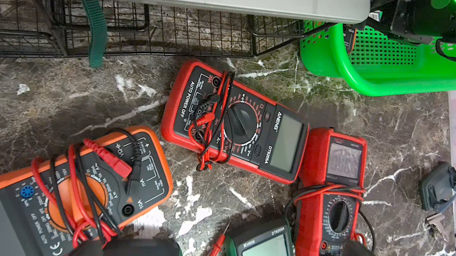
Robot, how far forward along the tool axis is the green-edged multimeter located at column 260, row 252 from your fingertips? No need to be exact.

approx. 14 centimetres

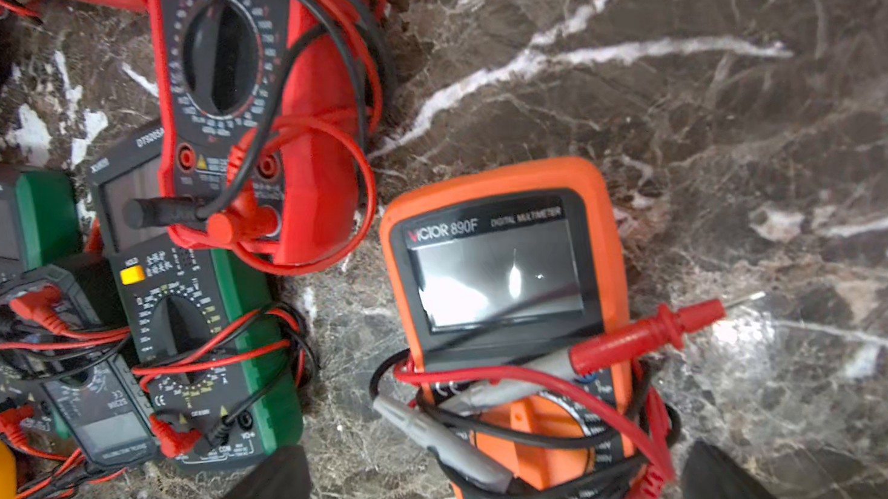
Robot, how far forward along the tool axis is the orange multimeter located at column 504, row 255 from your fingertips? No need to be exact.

approx. 6 centimetres

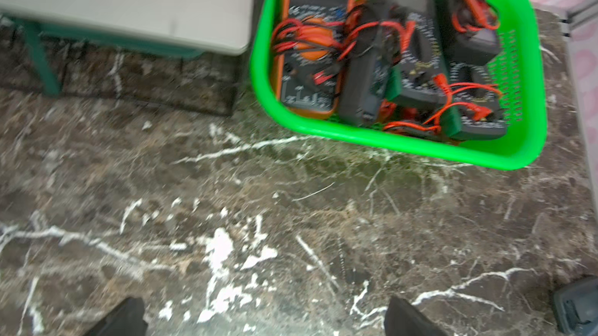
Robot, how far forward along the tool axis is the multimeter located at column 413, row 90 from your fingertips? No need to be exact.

approx. 23 centimetres

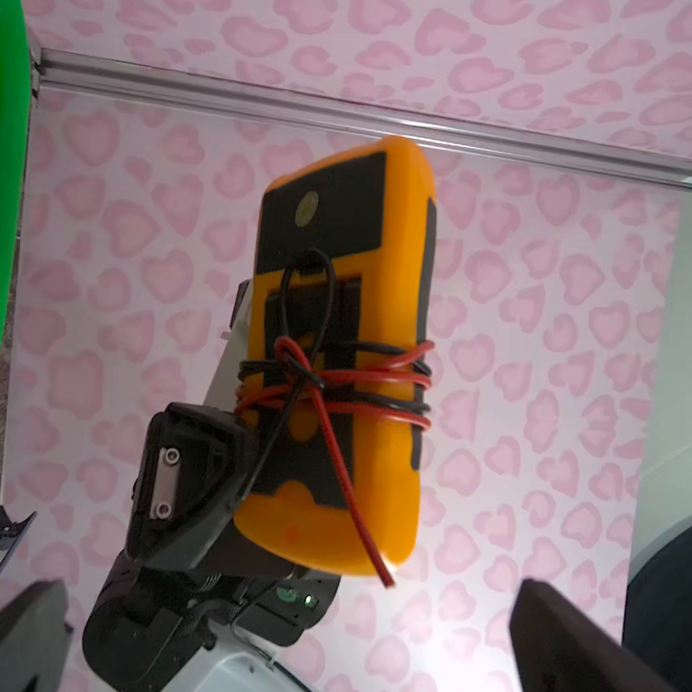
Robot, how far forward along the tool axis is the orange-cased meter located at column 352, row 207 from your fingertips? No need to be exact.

approx. 10 centimetres

